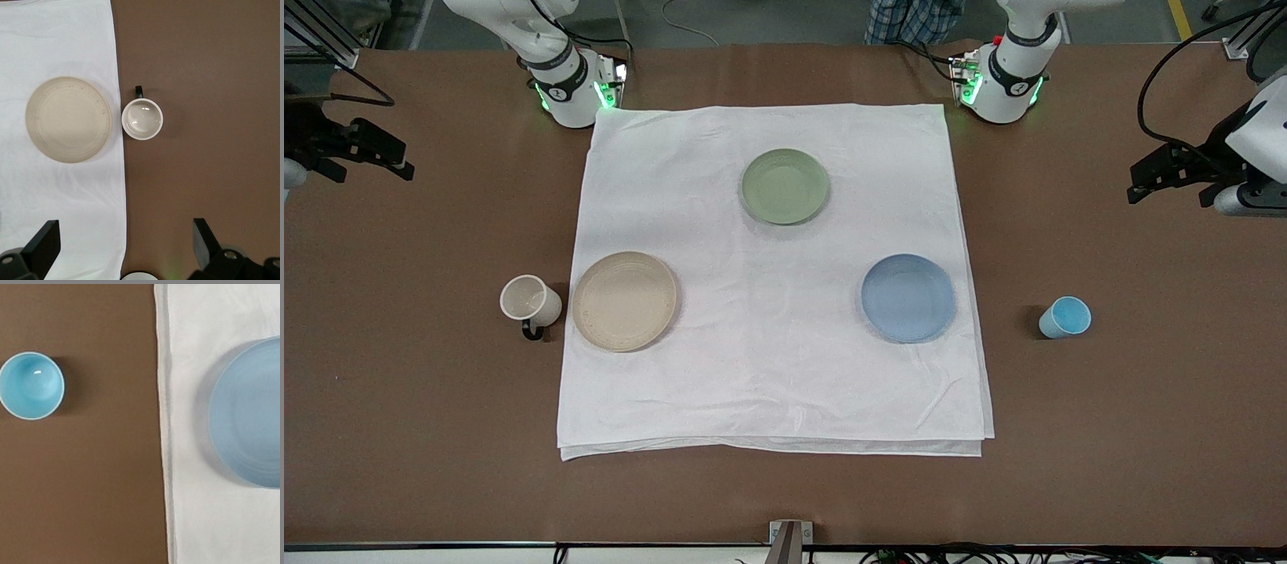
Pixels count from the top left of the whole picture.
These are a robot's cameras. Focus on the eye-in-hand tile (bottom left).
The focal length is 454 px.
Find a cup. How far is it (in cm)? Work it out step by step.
Location: (30, 386)
Opposite edges: (30, 352), (30, 419)
Size in pixels = 419 - 352 = 67 px
True size: about 8.4 cm
Distance = focal length * true size / size in pixels = 454 * 8.4 / 67 = 56.9 cm
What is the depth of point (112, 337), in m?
0.577
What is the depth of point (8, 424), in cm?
59.6
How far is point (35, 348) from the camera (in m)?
0.580
